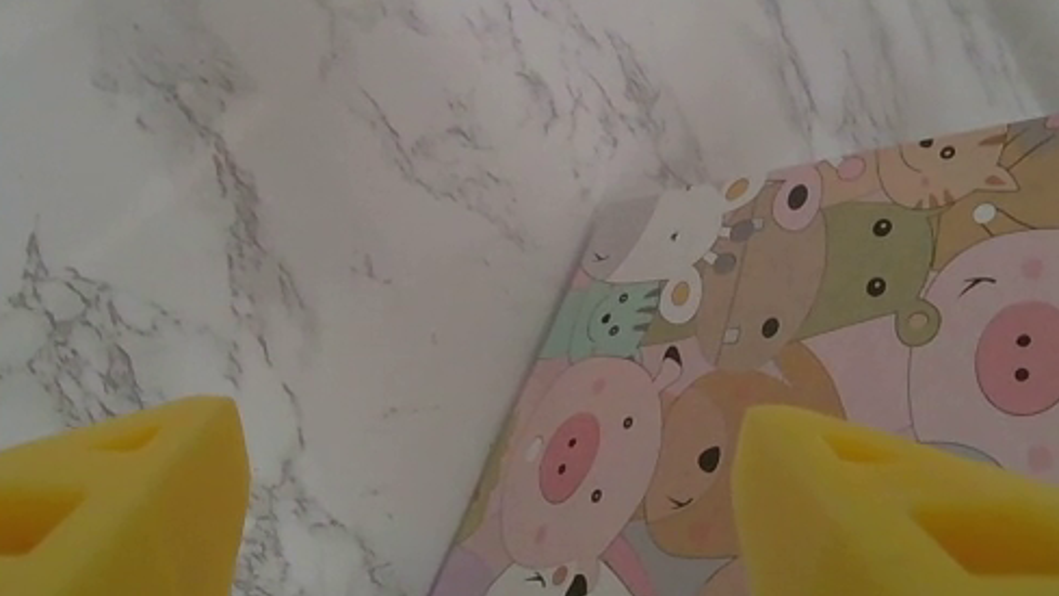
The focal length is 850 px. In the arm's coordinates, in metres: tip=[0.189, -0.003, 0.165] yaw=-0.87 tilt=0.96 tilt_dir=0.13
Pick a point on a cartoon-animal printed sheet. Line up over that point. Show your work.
Cartoon-animal printed sheet: pixel (966, 293)
Going straight down, the gripper lands at: (122, 414)
Error right in the image ≈ 0.145 m
Error up in the image ≈ 0.029 m
Image right, in the arm's axes = (cos(yaw), sin(yaw)) = (cos(-0.87), sin(-0.87)) = (0.645, -0.764)
Image up, in the arm's axes = (-sin(yaw), cos(yaw)) = (0.764, 0.645)
Move = error right · image right + error up · image up = 0.145 · (0.645, -0.764) + 0.029 · (0.764, 0.645) = (0.116, -0.092) m
New position = tip + move = (0.189, -0.003) + (0.116, -0.092) = (0.305, -0.095) m
Distance to move = √(0.116² + (-0.092)²) = 0.148 m
Lined up to begin with (within 0.02 m)? 0.148 ≥ 0.02, so no
